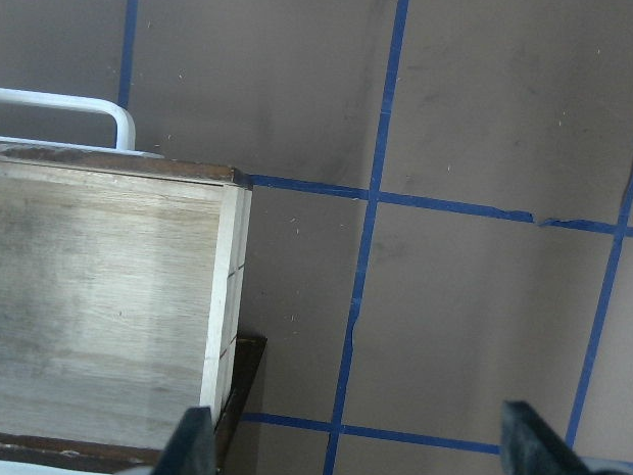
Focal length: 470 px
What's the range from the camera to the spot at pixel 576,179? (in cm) About 43.8cm from the camera.
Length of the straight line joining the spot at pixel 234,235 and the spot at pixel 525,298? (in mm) Around 306mm.
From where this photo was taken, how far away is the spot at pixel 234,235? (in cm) The depth is 29.0cm.
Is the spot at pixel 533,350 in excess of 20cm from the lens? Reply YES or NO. YES.
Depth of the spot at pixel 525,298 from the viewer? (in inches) Around 17.9in.
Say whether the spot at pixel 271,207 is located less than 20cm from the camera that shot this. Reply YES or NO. NO.
